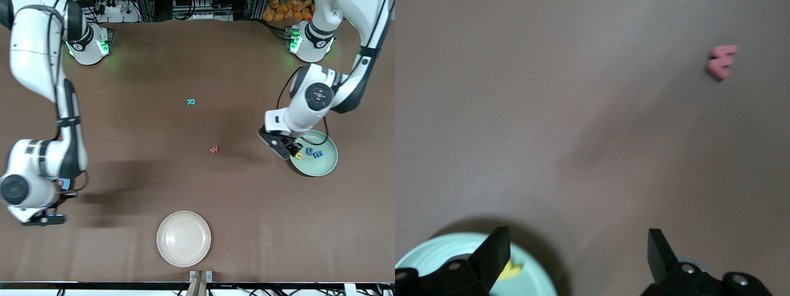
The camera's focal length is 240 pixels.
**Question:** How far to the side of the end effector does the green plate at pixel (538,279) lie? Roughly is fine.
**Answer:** 5 cm to the left

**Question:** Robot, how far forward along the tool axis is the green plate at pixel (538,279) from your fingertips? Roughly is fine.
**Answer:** 10 cm

